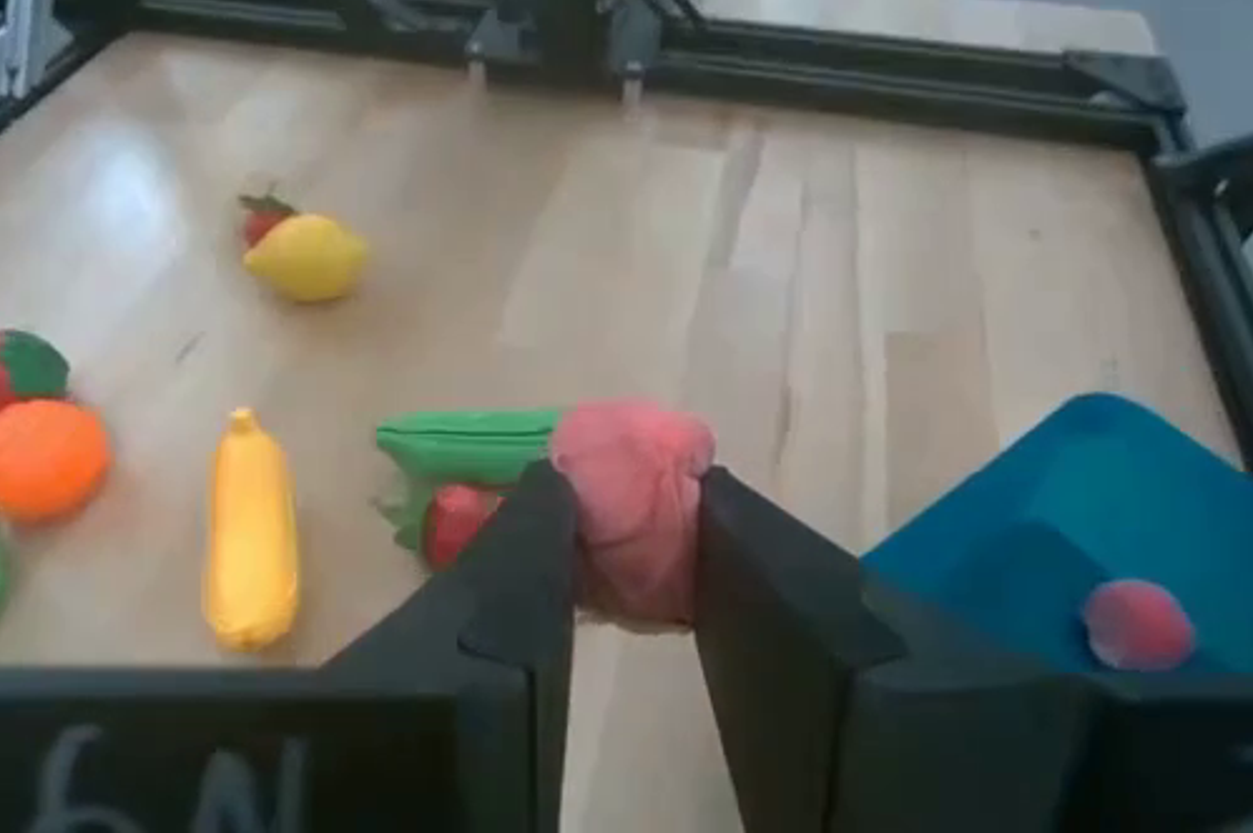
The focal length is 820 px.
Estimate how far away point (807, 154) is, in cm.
50.7
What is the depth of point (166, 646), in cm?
30.8
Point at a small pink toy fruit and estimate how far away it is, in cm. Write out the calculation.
Pixel: (629, 505)
Endpoints: (632, 400), (632, 628)
Apparent size = 628 − 400 = 228 px
Actual size ≈ 2.9 cm
Depth = focal length × actual size ÷ apparent size = 820 × 2.9 ÷ 228 = 10.4 cm
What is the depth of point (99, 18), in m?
0.63
